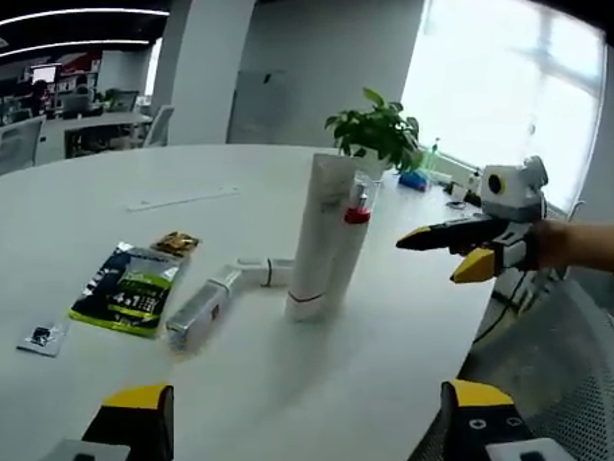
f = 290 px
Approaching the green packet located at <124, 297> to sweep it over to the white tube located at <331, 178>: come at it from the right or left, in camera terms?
Left
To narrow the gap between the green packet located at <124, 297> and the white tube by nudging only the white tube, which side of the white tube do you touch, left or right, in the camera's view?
Right
